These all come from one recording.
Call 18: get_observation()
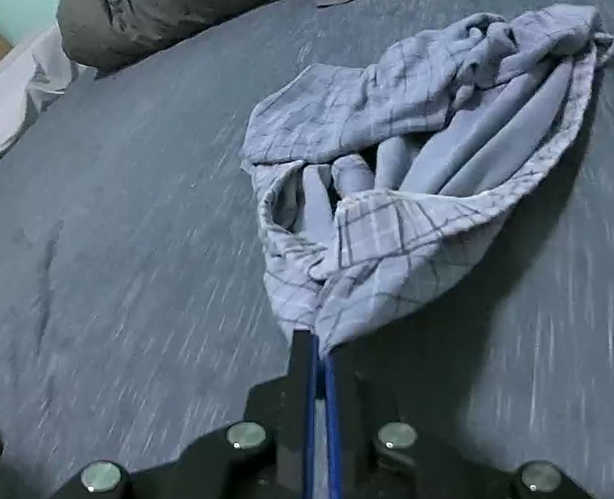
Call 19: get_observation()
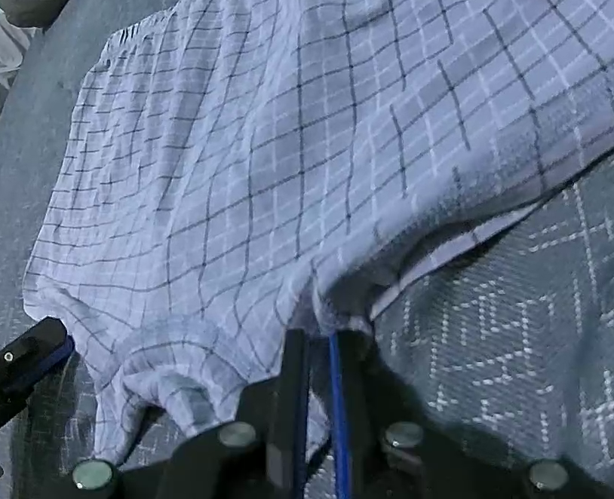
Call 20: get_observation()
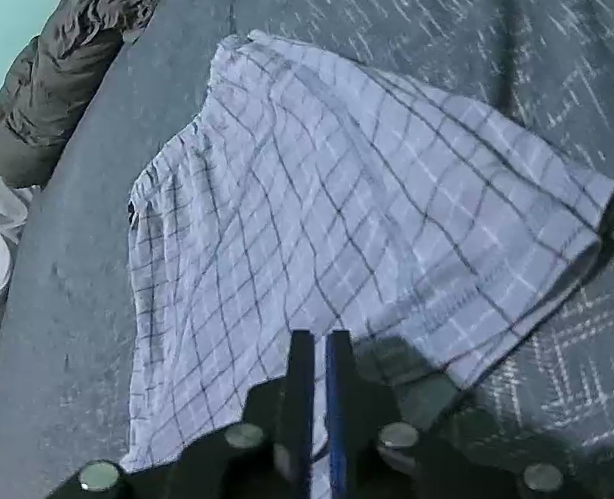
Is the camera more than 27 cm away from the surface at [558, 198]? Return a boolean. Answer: False
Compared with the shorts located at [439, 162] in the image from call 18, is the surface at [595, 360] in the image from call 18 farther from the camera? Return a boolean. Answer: False
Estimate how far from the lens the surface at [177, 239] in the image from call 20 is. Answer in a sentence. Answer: The depth at the surface at [177, 239] in the image from call 20 is 28.0 cm.
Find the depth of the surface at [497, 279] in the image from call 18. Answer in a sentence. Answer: Seen from the camera, the surface at [497, 279] in the image from call 18 lies at a depth of 18.2 cm.
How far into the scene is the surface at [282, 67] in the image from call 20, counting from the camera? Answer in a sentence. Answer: The depth at the surface at [282, 67] in the image from call 20 is 22.4 cm.
